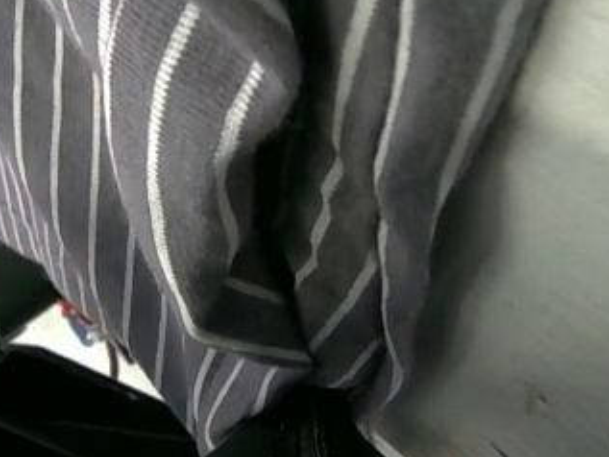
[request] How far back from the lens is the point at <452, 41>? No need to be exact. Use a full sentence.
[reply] From the lens, the point at <452, 41> is about 5 centimeters away.
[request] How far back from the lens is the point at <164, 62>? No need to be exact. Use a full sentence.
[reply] From the lens, the point at <164, 62> is about 7 centimeters away.
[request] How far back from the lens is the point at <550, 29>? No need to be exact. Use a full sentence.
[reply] From the lens, the point at <550, 29> is about 5 centimeters away.
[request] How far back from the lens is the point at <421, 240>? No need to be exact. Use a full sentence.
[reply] From the lens, the point at <421, 240> is about 7 centimeters away.
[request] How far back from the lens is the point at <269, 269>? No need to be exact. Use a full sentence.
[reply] From the lens, the point at <269, 269> is about 10 centimeters away.
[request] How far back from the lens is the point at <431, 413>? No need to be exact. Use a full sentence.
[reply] From the lens, the point at <431, 413> is about 11 centimeters away.
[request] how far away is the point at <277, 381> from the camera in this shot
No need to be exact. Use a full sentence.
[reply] From the viewpoint of this photo, the point at <277, 381> is 10 centimeters away.
